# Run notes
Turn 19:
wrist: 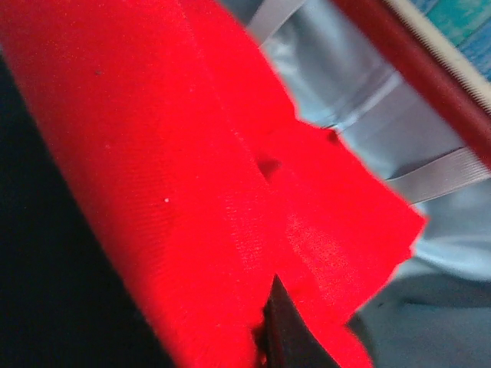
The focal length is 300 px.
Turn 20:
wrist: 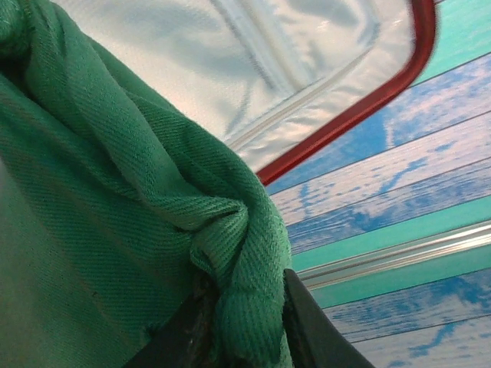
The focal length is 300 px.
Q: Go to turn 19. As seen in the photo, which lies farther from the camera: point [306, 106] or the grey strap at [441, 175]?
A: Point [306, 106]
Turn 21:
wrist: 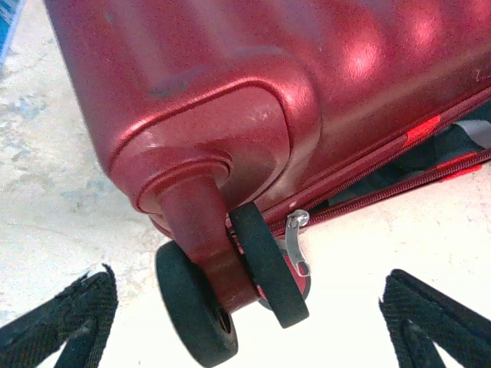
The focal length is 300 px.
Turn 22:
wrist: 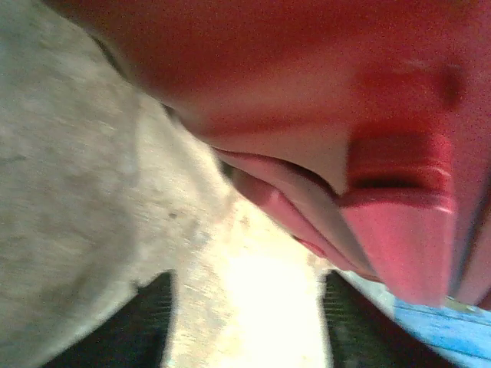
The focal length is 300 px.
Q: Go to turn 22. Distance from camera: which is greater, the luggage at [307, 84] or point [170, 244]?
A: Point [170, 244]
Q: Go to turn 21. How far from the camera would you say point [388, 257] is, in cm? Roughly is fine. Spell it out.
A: Thirty-one centimetres
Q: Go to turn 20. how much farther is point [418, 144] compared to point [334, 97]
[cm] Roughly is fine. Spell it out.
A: Eighteen centimetres
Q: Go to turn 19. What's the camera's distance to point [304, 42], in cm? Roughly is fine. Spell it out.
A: Twenty-one centimetres
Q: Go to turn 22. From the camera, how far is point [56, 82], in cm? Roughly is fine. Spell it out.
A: Eight centimetres
